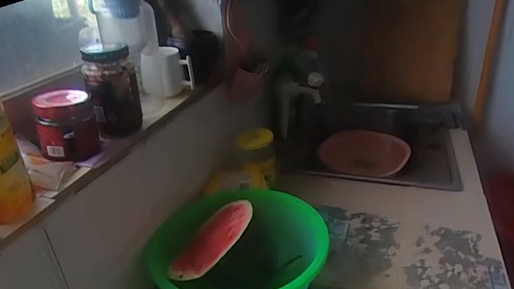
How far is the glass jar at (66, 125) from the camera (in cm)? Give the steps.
Endpoints: (61, 89), (75, 162)
Physical size ≈ 10.2 cm
Size in pixels = √((75 − 61)² + (162 − 89)²) = 74 px
Focal length ≈ 380 px
Depth = focal length × physical size / size in pixels = 380 × 10.2 / 74 = 52.4 cm
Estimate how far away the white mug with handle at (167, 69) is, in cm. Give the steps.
Endpoints: (141, 74), (193, 74)
Physical size ≈ 10.1 cm
Size in pixels = 193 − 141 = 52 px
Depth = focal length × physical size / size in pixels = 380 × 10.1 / 52 = 73.8 cm
